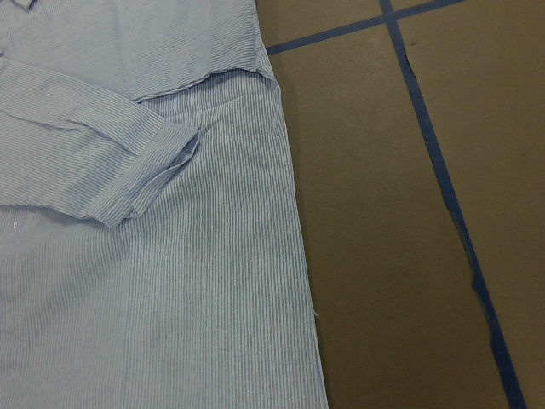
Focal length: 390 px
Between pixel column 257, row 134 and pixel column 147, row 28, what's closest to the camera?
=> Pixel column 257, row 134.
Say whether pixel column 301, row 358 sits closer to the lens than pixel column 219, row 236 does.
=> Yes.
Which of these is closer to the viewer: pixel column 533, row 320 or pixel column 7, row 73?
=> Pixel column 533, row 320.
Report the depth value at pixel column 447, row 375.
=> 267 mm.
